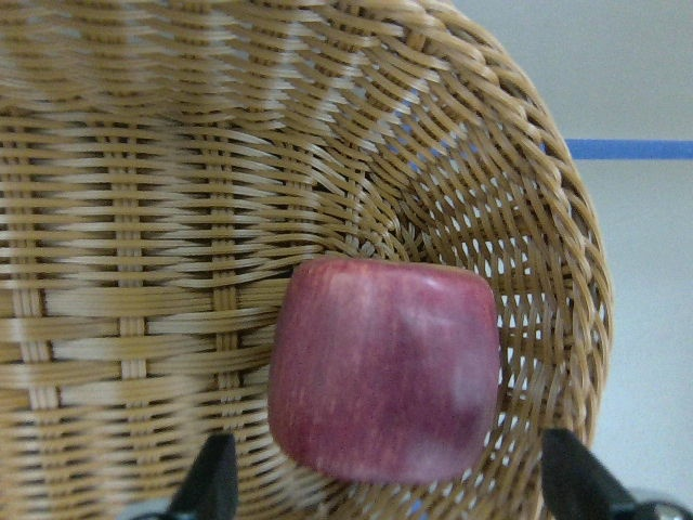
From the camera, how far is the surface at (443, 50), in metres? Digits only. 0.158
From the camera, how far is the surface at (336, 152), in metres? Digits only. 0.208
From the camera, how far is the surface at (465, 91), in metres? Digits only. 0.168
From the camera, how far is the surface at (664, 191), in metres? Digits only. 0.266
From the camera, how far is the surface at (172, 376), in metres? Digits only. 0.191
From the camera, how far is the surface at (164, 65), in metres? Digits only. 0.167
